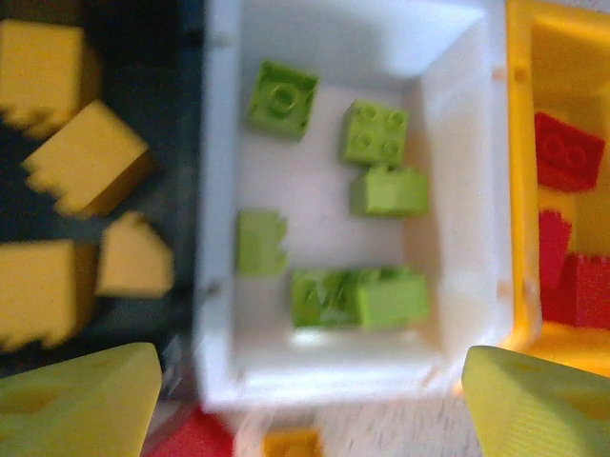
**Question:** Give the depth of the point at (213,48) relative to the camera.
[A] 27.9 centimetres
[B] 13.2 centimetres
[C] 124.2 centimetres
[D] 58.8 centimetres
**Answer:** B

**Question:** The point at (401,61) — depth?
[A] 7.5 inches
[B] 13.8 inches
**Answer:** A

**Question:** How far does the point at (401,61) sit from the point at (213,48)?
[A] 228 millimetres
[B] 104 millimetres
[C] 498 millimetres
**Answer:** B

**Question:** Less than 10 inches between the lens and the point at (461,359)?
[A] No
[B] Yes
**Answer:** B

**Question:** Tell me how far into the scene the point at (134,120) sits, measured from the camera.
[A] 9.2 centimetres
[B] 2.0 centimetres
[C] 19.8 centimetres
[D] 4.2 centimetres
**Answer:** C

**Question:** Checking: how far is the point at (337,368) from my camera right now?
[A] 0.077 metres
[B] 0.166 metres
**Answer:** B

